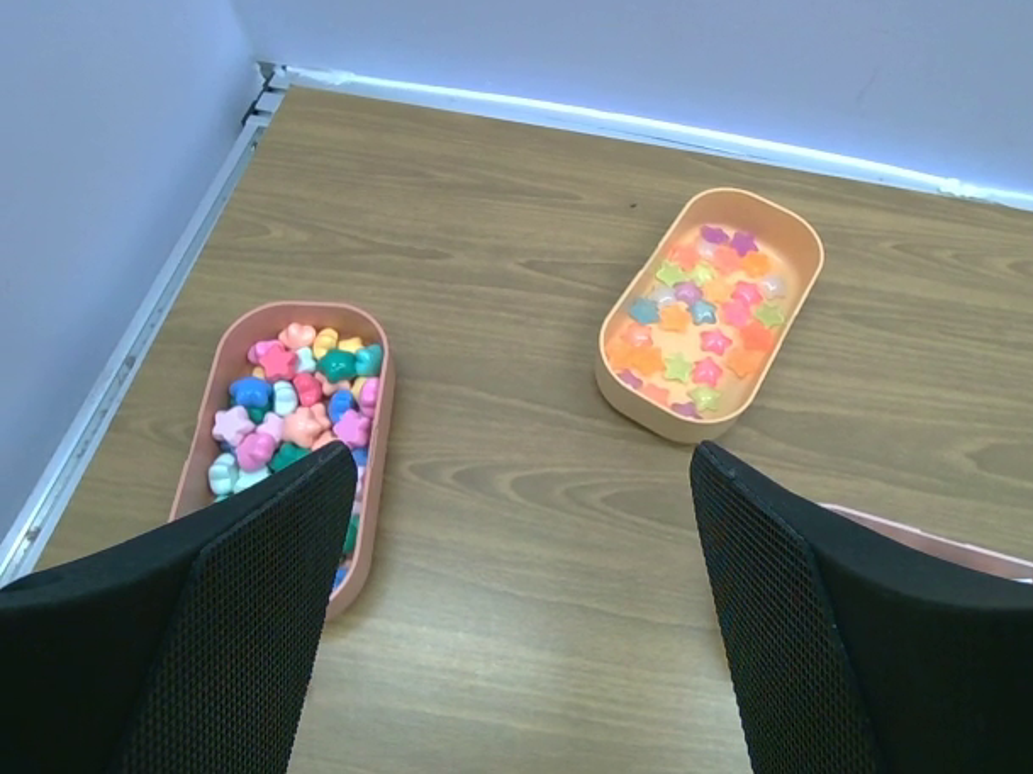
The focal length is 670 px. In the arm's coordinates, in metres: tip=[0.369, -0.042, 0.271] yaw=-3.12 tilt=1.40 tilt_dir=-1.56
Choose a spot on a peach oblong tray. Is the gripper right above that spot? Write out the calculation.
Peach oblong tray: pixel (713, 308)
Going straight down, the gripper lands at: (505, 637)
Offset right in the image ≈ 0.140 m
Offset up in the image ≈ 0.218 m
Image right, in the arm's axes = (cos(yaw), sin(yaw)) = (cos(-3.12), sin(-3.12)) = (-1.000, -0.022)
Image up, in the arm's axes = (-sin(yaw), cos(yaw)) = (0.022, -1.000)
Move = offset right × image right + offset up × image up = 0.140 × (-1.000, -0.022) + 0.218 × (0.022, -1.000) = (-0.135, -0.221) m
Target = tip + move = (0.369, -0.042) + (-0.135, -0.221) = (0.234, -0.263) m
Distance to move = √((-0.135)² + (-0.221)²) = 0.259 m
Lined up (within 0.02 m)? 0.259 ≥ 0.02, so no
